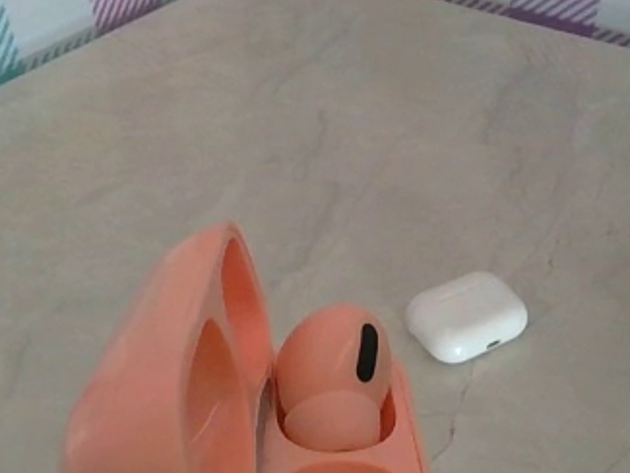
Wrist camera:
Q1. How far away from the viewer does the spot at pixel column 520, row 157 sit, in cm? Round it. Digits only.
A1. 53

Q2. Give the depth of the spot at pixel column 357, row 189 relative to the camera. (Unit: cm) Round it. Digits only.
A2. 50

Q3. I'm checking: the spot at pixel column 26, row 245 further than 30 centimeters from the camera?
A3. Yes

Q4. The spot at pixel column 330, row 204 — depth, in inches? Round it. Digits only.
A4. 19

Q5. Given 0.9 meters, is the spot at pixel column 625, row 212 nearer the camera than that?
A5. Yes

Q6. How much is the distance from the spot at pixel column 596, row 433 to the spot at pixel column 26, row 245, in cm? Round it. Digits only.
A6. 34

